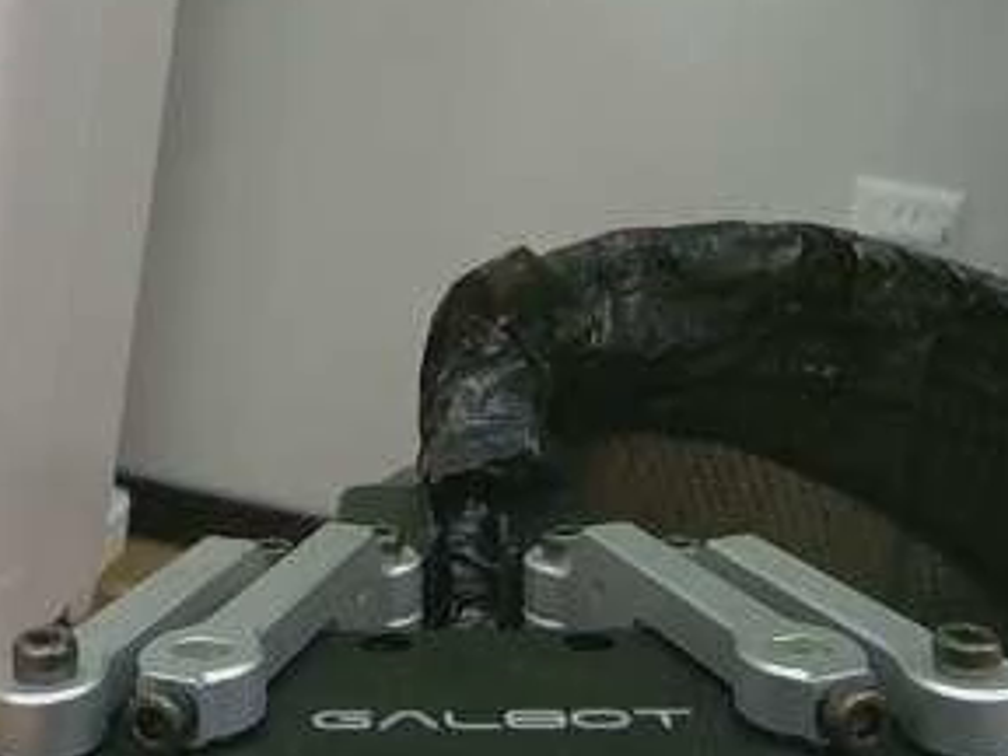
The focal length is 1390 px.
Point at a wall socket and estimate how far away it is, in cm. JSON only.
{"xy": [897, 211], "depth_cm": 109.5}
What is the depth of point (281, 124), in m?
1.19
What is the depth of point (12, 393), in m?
0.81
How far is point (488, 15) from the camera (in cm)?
114.9
